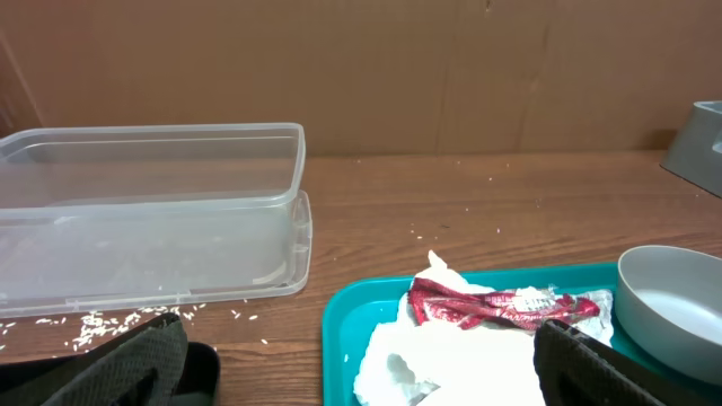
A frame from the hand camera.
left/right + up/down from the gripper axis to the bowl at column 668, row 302 It's 27.4 cm right and 15.0 cm down.
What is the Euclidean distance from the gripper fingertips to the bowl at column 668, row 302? It measures 36.2 cm.
